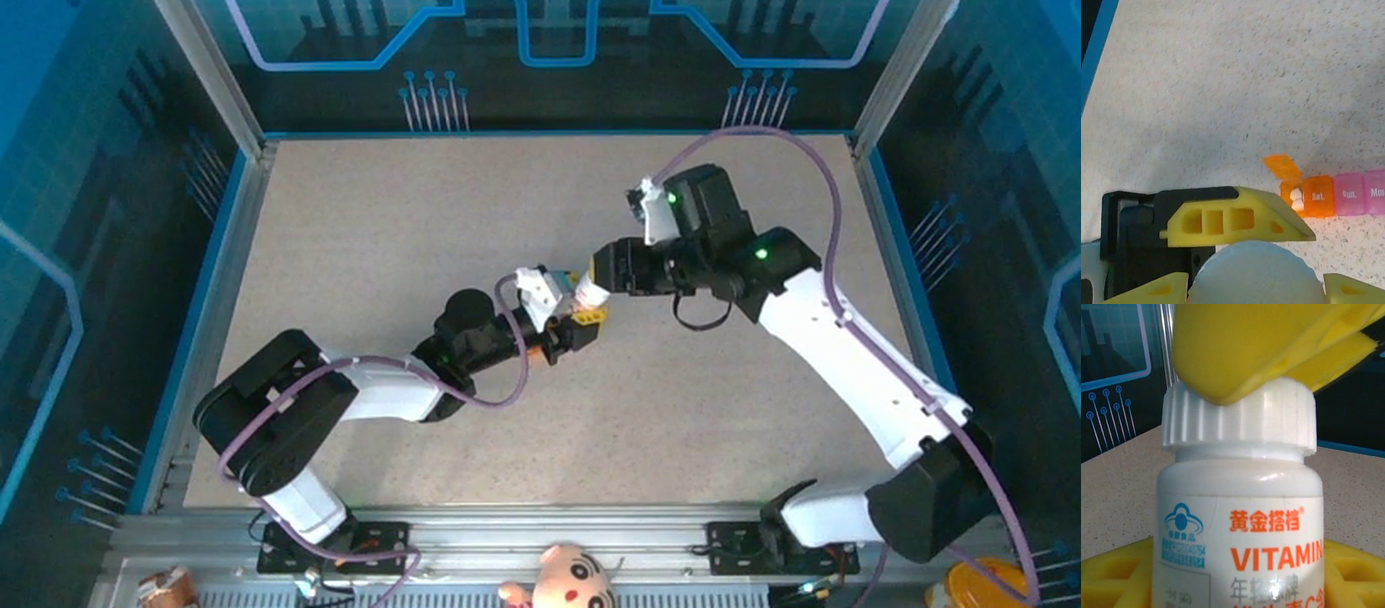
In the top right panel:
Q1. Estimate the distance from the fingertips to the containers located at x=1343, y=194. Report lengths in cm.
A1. around 22.5cm

